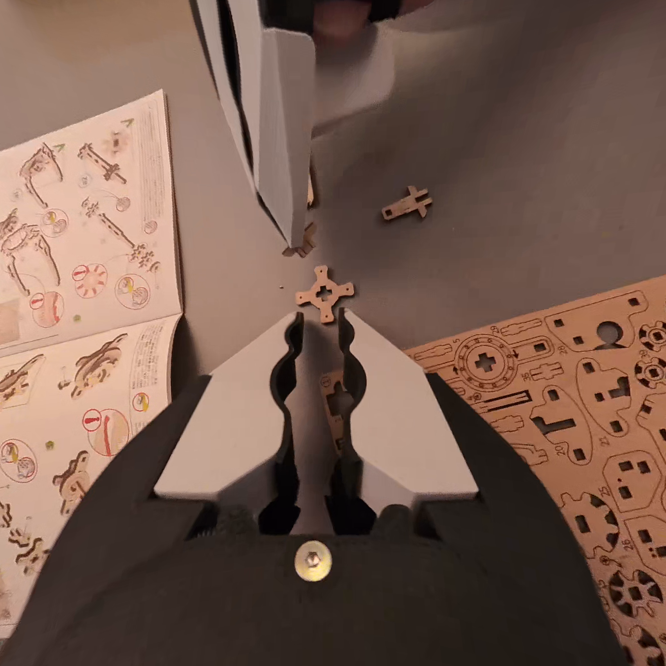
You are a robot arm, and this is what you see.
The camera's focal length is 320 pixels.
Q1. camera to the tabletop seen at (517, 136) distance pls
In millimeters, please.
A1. 160 mm

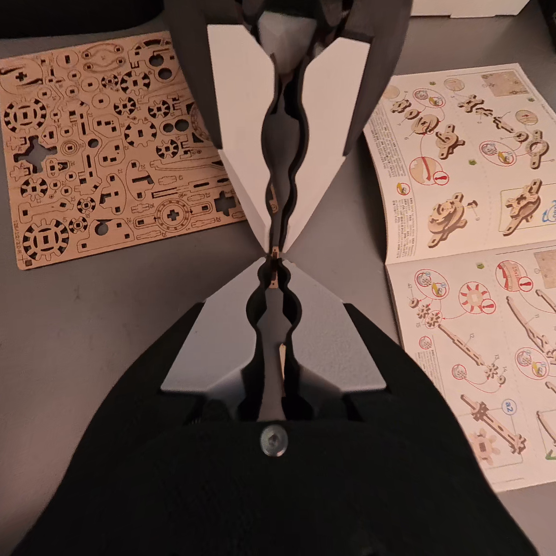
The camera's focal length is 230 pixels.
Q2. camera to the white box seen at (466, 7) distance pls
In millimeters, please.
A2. 185 mm

